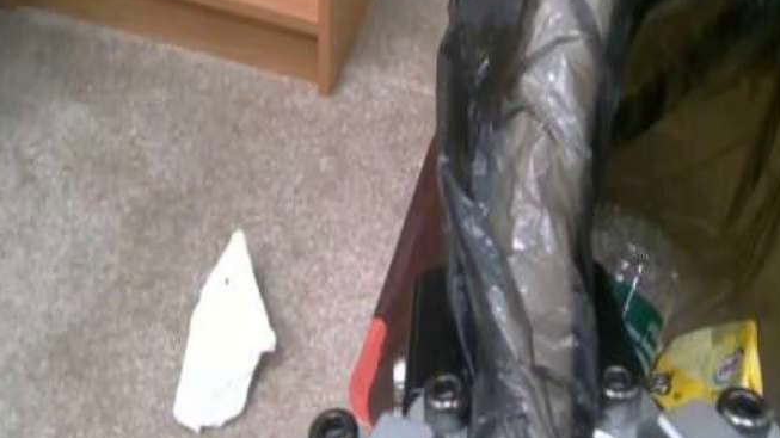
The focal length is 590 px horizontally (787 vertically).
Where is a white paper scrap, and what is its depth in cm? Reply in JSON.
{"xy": [232, 334], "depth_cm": 45.9}
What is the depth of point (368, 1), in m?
0.786
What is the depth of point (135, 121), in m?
0.614
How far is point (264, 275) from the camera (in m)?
0.535
